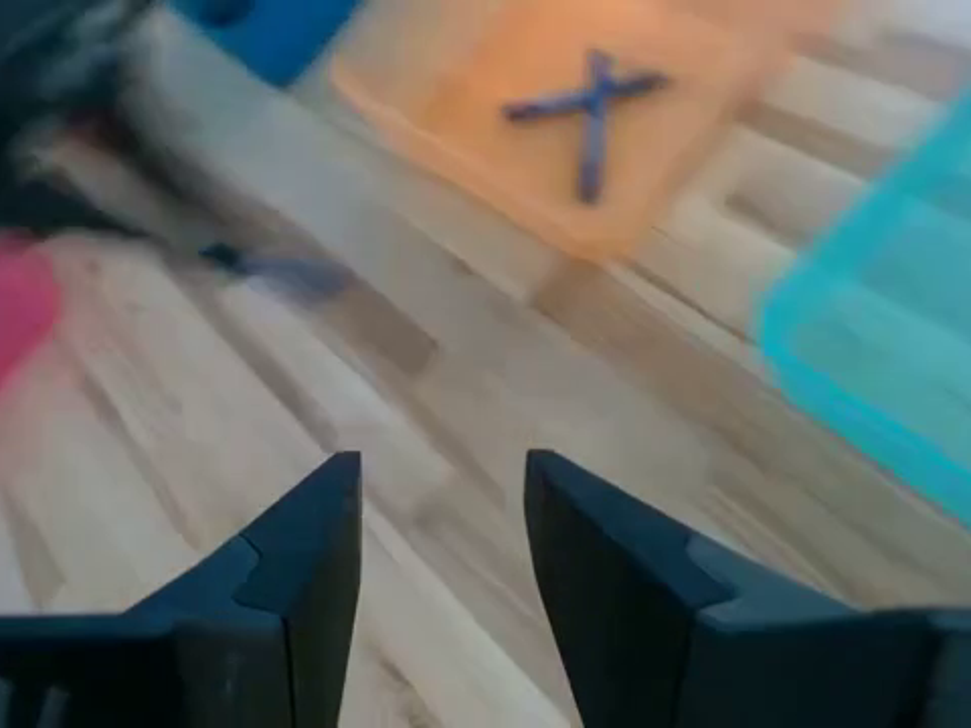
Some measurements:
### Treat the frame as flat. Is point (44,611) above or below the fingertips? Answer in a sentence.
Point (44,611) appears below the fingertips in the frame.

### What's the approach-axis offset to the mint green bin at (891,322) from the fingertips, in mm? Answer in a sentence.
Looking down the gripper's axis, the fingertips are behind the mint green bin at (891,322) by 165 mm.

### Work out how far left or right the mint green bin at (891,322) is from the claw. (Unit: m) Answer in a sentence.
The off-center distance of the mint green bin at (891,322) from the gripper centerline is 0.198 m right.

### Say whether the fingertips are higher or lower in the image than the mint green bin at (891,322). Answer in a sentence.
In the image, the fingertips appear lower than the mint green bin at (891,322).

